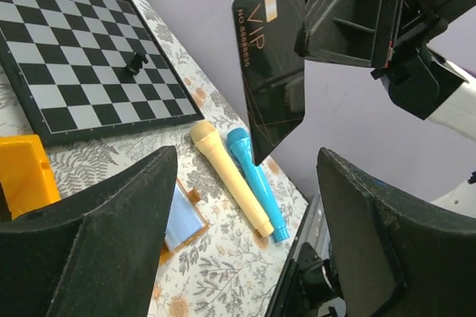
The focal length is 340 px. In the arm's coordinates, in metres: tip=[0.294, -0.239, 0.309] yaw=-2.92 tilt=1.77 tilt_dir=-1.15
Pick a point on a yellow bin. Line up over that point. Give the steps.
Yellow bin: at (15, 162)
Where the gripper would land: below the image
Gap right in the image: about -0.077 m
Gap up in the image: about 0.122 m
Image right, in the arm's axes = (cos(yaw), sin(yaw)) = (cos(-2.92), sin(-2.92)) = (-0.976, -0.220)
Image up, in the arm's axes = (-sin(yaw), cos(yaw)) = (0.220, -0.976)
Move = gap right * image right + gap up * image up = -0.077 * (-0.976, -0.220) + 0.122 * (0.220, -0.976) = (0.102, -0.102) m
Goal = tip + move = (0.294, -0.239) + (0.102, -0.102) = (0.396, -0.341) m
Length of the move = sqrt(0.102^2 + (-0.102)^2) = 0.144 m
Lined up before moving (within 0.02 m)? 0.144 >= 0.02, so no
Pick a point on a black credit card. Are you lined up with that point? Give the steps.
Black credit card: at (269, 12)
Where the gripper would land: below the image
Gap right in the image: about -0.031 m
Gap up in the image: about 0.032 m
Image right, in the arm's axes = (cos(yaw), sin(yaw)) = (cos(-2.92), sin(-2.92)) = (-0.976, -0.220)
Image up, in the arm's axes = (-sin(yaw), cos(yaw)) = (0.220, -0.976)
Move = gap right * image right + gap up * image up = -0.031 * (-0.976, -0.220) + 0.032 * (0.220, -0.976) = (0.037, -0.024) m
Goal = tip + move = (0.294, -0.239) + (0.037, -0.024) = (0.331, -0.263) m
Length of the move = sqrt(0.037^2 + (-0.024)^2) = 0.044 m
Lined up (within 0.02 m)? 0.044 >= 0.02, so no
